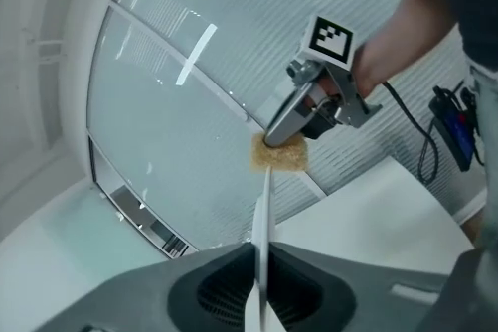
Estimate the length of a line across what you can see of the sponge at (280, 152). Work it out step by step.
True size ~ 8.2 cm
Endpoints: (250, 152), (307, 152)
Size in pixels = 307 - 250 = 57 px
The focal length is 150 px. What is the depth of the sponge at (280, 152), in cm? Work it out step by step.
Depth = focal length * true size / size in pixels = 150 * 8.2 / 57 = 21.6 cm
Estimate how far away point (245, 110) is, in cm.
50.8
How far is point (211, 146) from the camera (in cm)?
62.5
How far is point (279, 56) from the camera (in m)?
0.41
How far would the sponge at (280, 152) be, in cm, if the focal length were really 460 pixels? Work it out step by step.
Depth = focal length * true size / size in pixels = 460 * 8.2 / 57 = 66.2 cm
